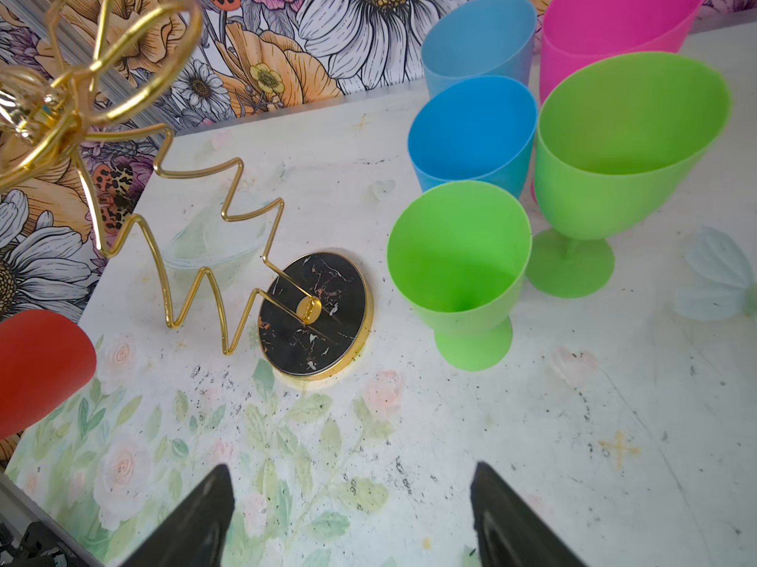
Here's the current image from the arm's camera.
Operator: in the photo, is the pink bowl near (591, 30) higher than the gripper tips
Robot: Yes
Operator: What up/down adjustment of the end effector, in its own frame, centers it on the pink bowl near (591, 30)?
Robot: Up 150 millimetres
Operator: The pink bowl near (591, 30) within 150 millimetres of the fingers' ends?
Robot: No
